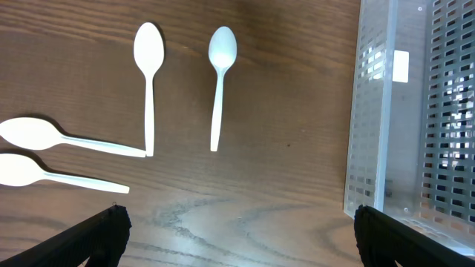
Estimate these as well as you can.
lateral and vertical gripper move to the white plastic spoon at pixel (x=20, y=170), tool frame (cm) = left by 26.6, down by 9.6
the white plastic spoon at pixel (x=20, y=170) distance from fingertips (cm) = 32.9
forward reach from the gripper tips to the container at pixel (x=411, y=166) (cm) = 21.2
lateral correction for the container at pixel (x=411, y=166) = right
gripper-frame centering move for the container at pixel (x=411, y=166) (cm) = right by 24.3, down by 11.7
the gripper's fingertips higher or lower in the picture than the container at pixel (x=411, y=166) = lower
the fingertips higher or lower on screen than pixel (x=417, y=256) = higher
